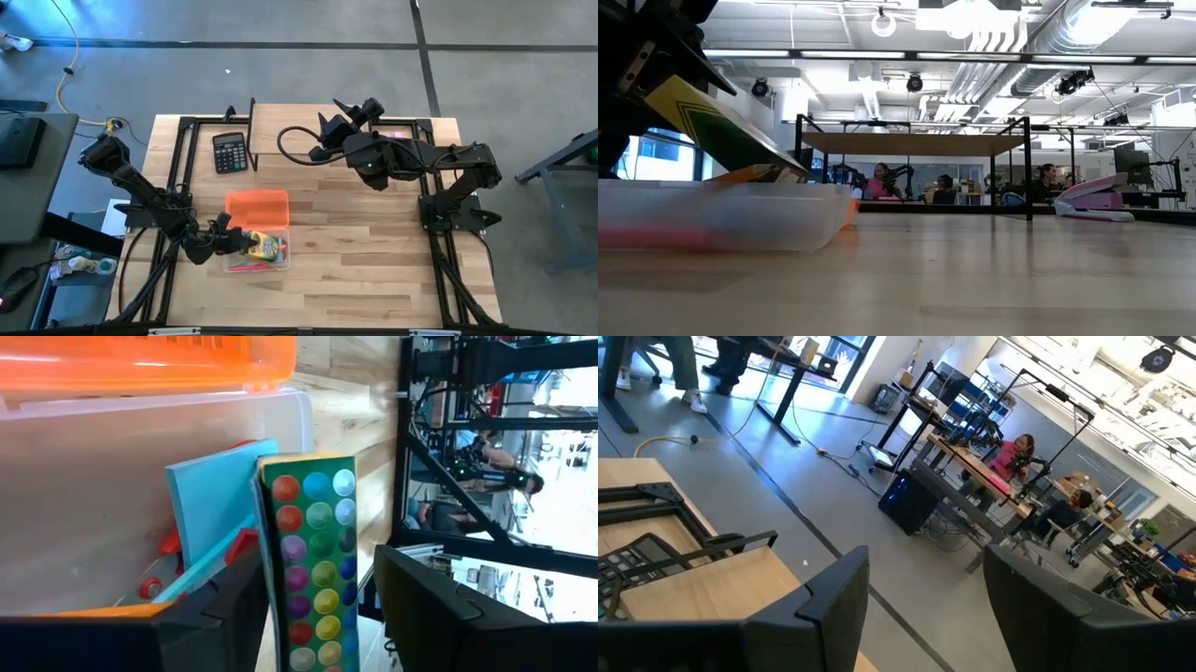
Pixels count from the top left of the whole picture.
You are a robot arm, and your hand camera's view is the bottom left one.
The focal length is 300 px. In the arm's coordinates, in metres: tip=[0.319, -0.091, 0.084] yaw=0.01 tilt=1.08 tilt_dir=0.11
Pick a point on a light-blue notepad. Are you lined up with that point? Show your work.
Light-blue notepad: pixel (215, 503)
Where the gripper would land if lowered vertically: (181, 528)
Offset right in the image ≈ 0.020 m
Offset up in the image ≈ 0.008 m
Image right, in the arm's axes = (cos(yaw), sin(yaw)) = (cos(0.01), sin(0.01)) = (1.000, 0.010)
Image up, in the arm's axes = (-sin(yaw), cos(yaw)) = (-0.010, 1.000)
Move = offset right × image right + offset up × image up = 0.020 × (1.000, 0.010) + 0.008 × (-0.010, 1.000) = (0.020, 0.008) m
New position = tip + move = (0.319, -0.091) + (0.020, 0.008) = (0.339, -0.083) m
Length of the move = √(0.020² + 0.008²) = 0.022 m
Lined up (within 0.02 m)? 0.022 ≥ 0.02, so no
